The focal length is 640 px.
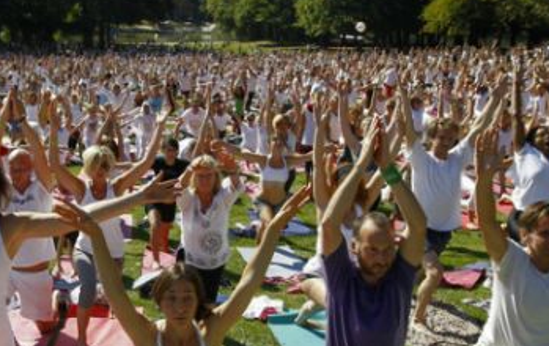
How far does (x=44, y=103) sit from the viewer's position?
11817 mm

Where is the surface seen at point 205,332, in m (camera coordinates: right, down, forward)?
(-0.41, 0.96, 3.80)

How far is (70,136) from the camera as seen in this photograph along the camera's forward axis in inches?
639

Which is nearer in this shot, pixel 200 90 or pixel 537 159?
pixel 537 159

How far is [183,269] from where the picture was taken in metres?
3.63

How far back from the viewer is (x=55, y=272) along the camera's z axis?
28.4ft

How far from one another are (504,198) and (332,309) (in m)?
10.3

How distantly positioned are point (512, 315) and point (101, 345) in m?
3.97

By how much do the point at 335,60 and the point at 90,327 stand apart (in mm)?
27514

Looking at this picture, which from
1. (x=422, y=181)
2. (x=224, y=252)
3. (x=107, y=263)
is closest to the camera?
(x=107, y=263)

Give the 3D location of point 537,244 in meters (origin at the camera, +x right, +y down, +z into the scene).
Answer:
(1.80, 0.52, 4.87)

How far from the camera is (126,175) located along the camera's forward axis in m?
6.17

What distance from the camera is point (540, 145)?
28.3 ft

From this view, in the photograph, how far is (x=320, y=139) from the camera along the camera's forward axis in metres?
5.05

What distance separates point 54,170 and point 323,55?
3745 centimetres

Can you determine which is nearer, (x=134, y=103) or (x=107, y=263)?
(x=107, y=263)

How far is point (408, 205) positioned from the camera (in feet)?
14.2

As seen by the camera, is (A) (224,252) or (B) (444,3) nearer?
(A) (224,252)

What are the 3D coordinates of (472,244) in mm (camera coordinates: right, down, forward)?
(3107, 1175, 10949)

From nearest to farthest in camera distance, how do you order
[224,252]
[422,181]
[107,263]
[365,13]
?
[107,263] < [224,252] < [422,181] < [365,13]

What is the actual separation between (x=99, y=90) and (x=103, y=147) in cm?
1445

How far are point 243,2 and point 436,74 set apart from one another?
52948 mm

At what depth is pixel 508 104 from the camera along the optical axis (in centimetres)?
1589
